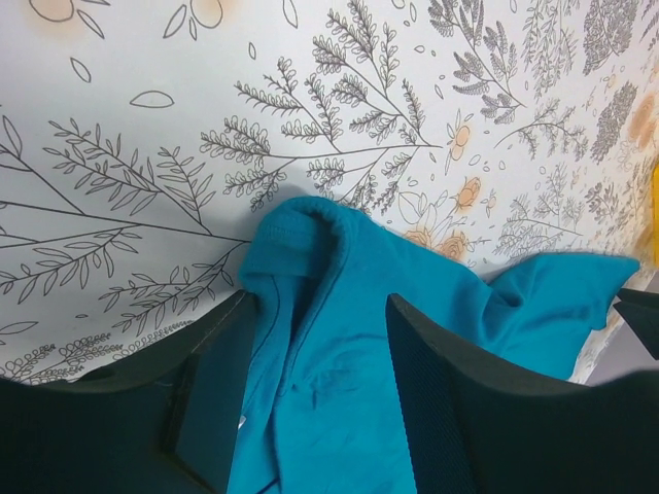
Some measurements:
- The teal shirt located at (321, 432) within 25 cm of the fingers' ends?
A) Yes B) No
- A
